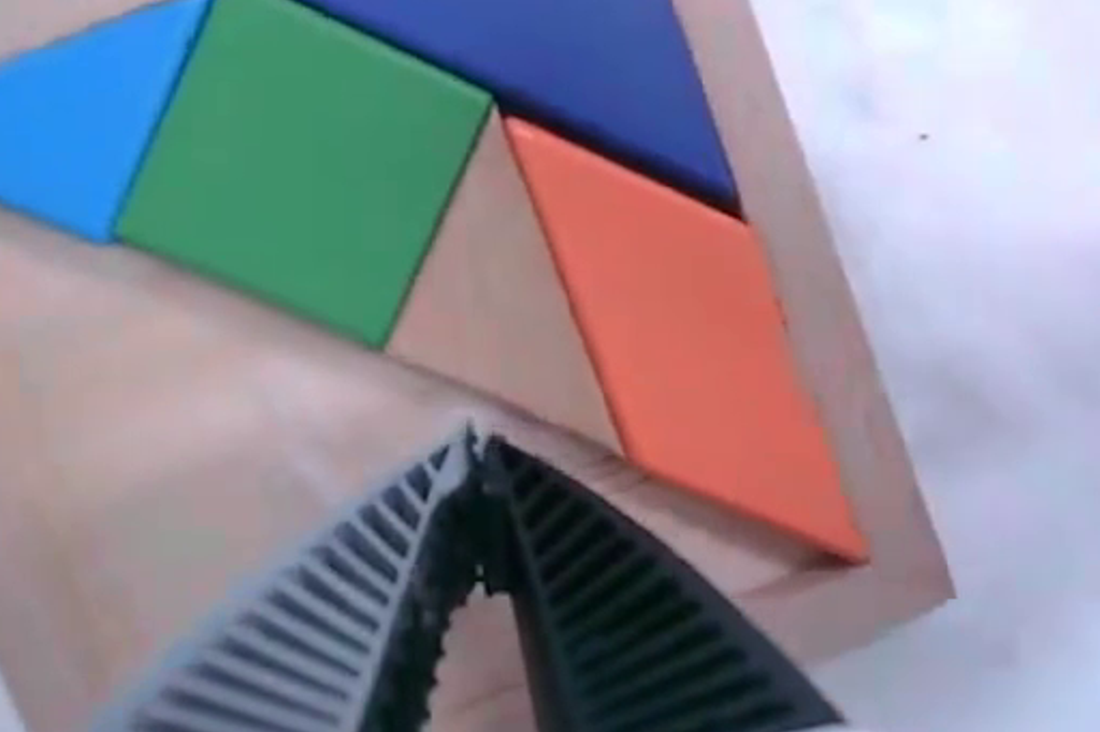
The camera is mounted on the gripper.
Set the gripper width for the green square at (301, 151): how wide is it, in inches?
My estimate is 1.4 inches.
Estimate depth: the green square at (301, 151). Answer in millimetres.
About 121 millimetres.
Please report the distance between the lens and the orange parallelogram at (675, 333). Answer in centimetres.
It's roughly 12.7 centimetres from the lens.
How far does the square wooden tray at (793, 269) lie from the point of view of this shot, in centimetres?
13.0 centimetres.
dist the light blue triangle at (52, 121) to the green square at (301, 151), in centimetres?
I'd say 3.0 centimetres.
